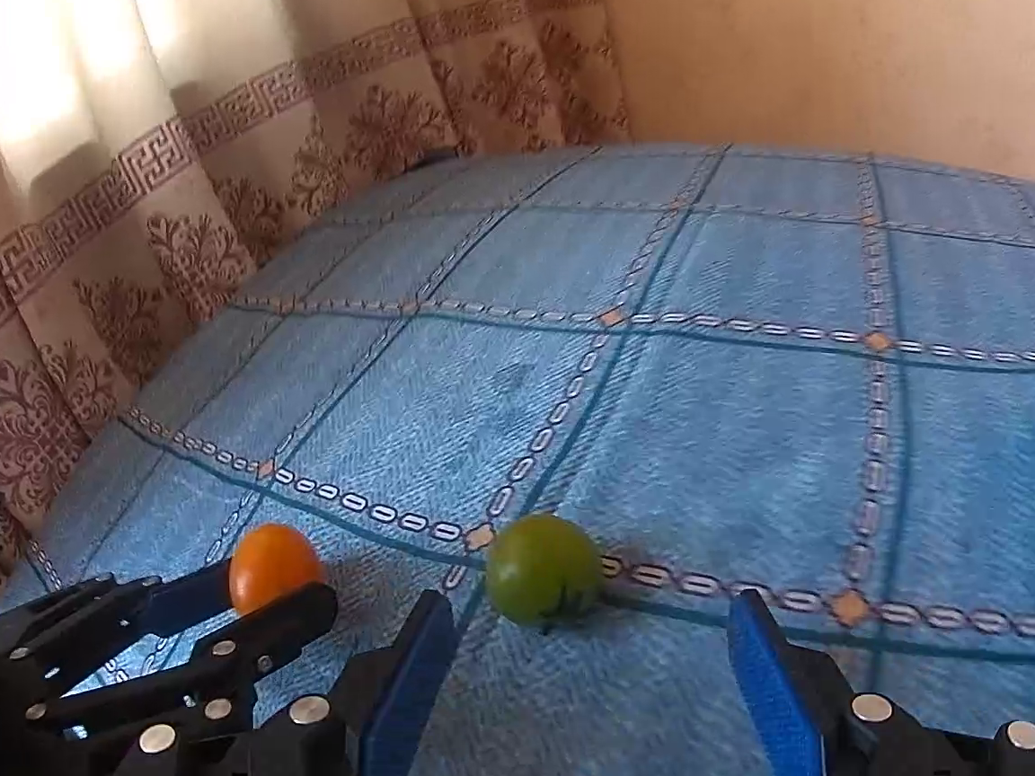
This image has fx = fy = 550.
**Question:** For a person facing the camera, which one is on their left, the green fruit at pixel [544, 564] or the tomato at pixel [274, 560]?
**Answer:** the green fruit

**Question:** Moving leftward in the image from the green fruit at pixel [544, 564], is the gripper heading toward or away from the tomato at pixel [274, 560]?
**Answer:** toward

